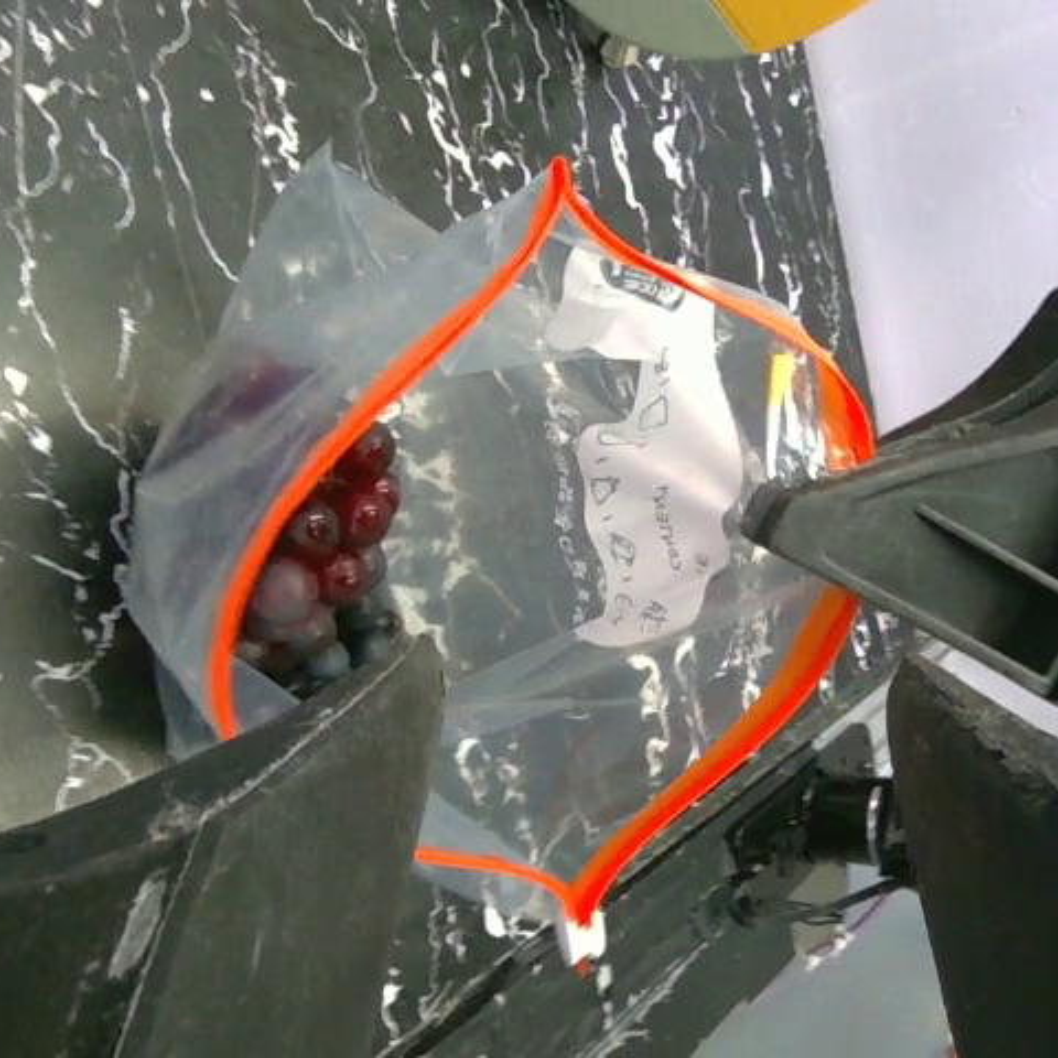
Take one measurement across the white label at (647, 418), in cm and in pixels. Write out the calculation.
Real size ~ 7.9 cm
Endpoints: (632, 273), (670, 632)
Size in the image = sqrt((670 - 632)**2 + (632 - 273)**2) = 361 px
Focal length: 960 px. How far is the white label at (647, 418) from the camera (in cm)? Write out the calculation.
Distance from the camera = focal length * real size / size in the image = 960 * 7.9 / 361 = 21.0 cm
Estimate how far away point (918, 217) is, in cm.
82.7
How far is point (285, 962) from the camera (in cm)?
9.1
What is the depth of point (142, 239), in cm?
36.1
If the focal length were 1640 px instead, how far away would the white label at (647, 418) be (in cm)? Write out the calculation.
Distance from the camera = focal length * real size / size in the image = 1640 * 7.9 / 361 = 35.9 cm
